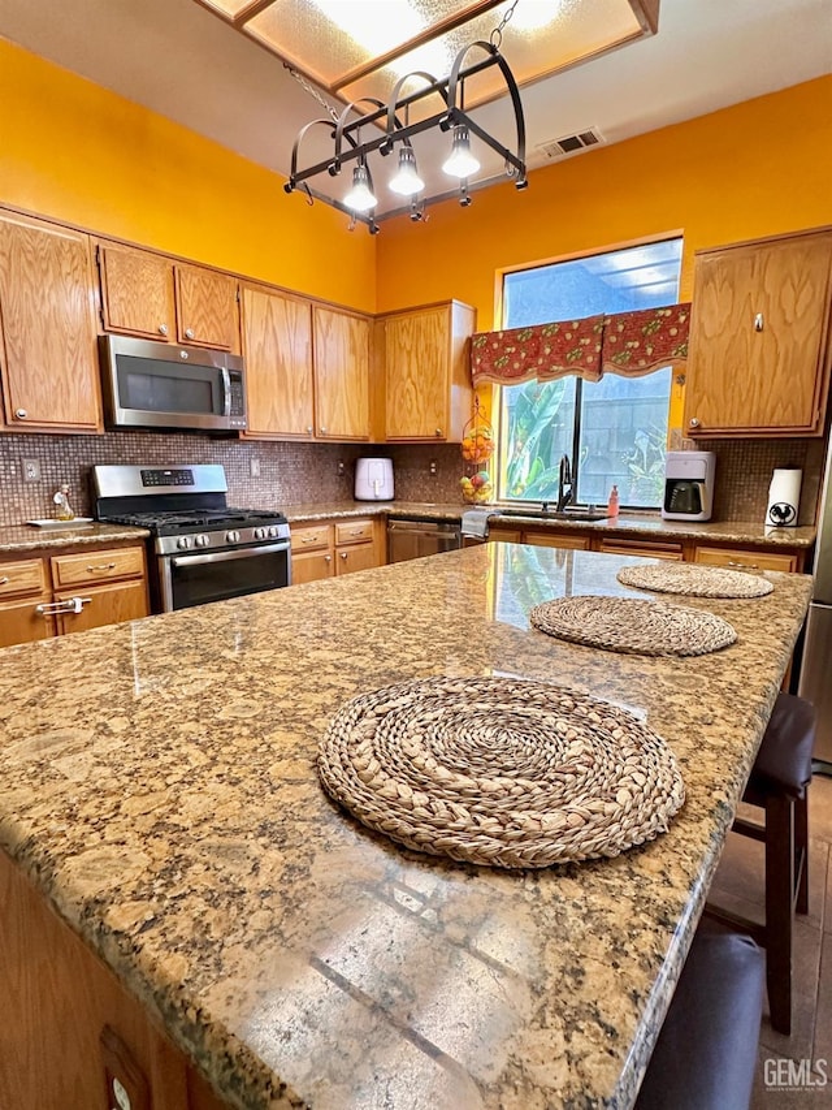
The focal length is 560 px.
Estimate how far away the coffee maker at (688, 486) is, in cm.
304.7
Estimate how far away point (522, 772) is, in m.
0.56
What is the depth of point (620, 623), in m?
1.08
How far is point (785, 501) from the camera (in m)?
2.80
